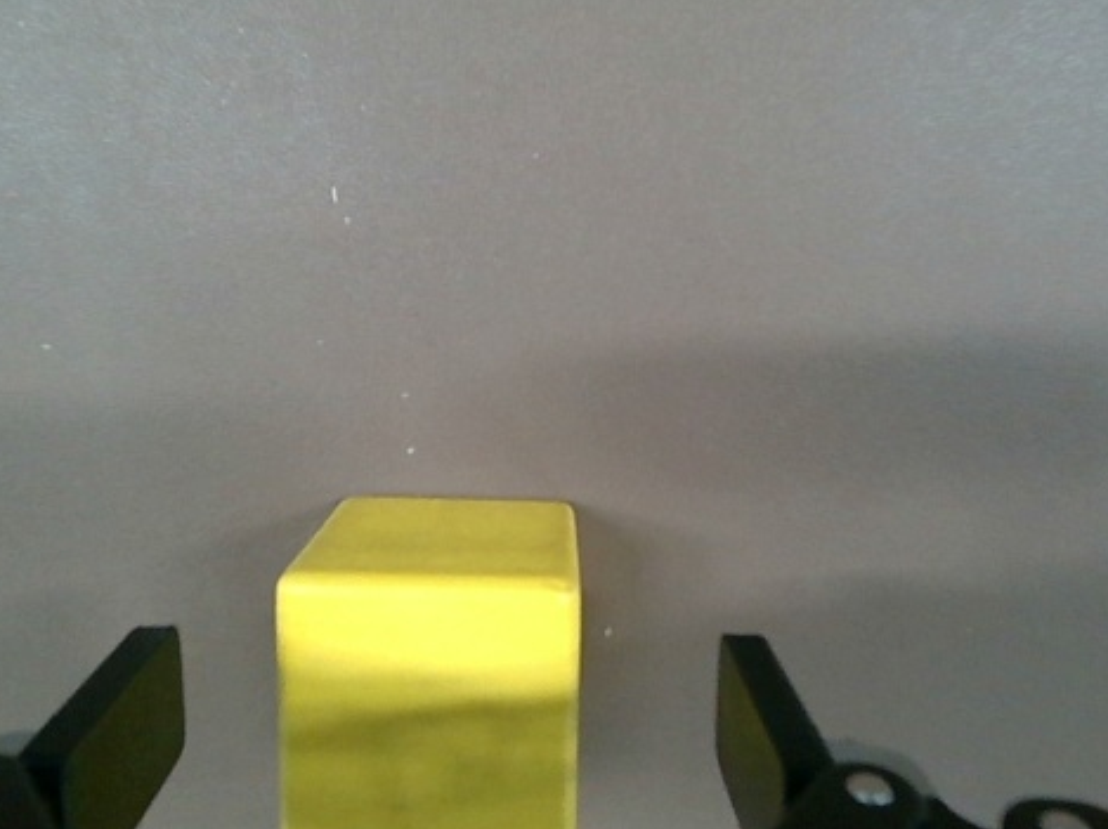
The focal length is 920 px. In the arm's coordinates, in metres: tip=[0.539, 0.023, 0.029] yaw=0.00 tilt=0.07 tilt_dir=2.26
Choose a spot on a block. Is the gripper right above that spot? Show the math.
Block: at (433, 669)
Going straight down, the gripper lands at: (458, 657)
Gap right in the image ≈ -0.002 m
Gap up in the image ≈ 0.006 m
Image right, in the arm's axes = (cos(yaw), sin(yaw)) = (cos(0.00), sin(0.00)) = (1.000, 0.000)
Image up, in the arm's axes = (-sin(yaw), cos(yaw)) = (0.000, 1.000)
Move = gap right × image right + gap up × image up = -0.002 × (1.000, 0.000) + 0.006 × (0.000, 1.000) = (-0.002, 0.006) m
Target = tip + move = (0.539, 0.023) + (-0.002, 0.006) = (0.537, 0.029) m
Length of the move = √((-0.002)² + 0.006²) = 0.006 m
Lined up (within 0.02 m)? 0.006 < 0.02, so yes
